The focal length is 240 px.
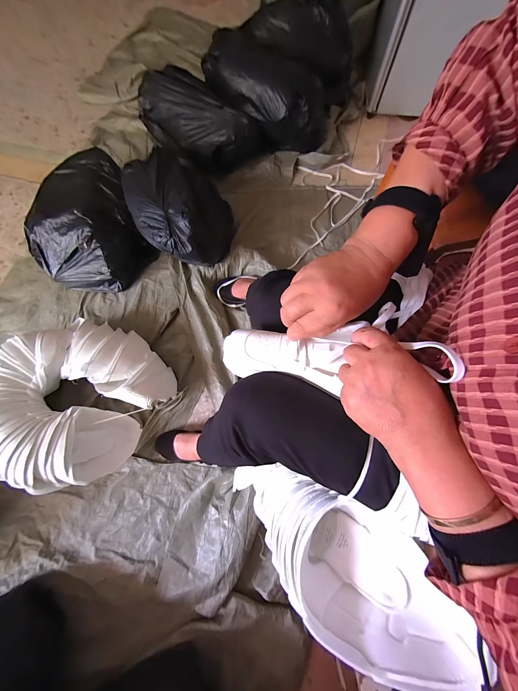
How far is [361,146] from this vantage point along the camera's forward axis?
3.528 feet

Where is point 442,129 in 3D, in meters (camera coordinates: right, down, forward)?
(0.177, -0.207, 0.234)

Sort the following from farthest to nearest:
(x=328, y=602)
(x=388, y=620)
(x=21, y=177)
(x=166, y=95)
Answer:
(x=21, y=177) > (x=166, y=95) > (x=328, y=602) > (x=388, y=620)

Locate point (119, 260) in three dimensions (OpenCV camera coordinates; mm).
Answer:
(-486, -297, 849)

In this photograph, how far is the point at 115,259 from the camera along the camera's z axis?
2.752 ft

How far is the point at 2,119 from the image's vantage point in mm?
1197

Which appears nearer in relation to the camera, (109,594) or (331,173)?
(109,594)

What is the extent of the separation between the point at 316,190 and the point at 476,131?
0.916m

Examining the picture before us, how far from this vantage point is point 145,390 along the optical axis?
0.693 m

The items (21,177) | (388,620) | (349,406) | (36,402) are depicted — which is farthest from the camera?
(21,177)

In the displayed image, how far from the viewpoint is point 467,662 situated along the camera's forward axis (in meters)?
0.269

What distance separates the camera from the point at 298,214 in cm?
98.9

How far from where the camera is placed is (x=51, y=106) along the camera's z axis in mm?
1221

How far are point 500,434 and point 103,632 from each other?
1007 mm

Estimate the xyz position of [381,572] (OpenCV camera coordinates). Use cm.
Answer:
(17.2, 31.9, 34.2)

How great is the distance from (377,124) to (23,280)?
1.652 meters

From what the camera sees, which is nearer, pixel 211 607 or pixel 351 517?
pixel 351 517

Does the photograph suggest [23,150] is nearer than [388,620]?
No

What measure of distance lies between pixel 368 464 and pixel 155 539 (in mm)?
715

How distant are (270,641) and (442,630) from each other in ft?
1.770

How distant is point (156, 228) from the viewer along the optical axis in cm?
70.2

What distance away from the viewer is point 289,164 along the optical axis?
104.2 centimetres

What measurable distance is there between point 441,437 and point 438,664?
0.297 meters
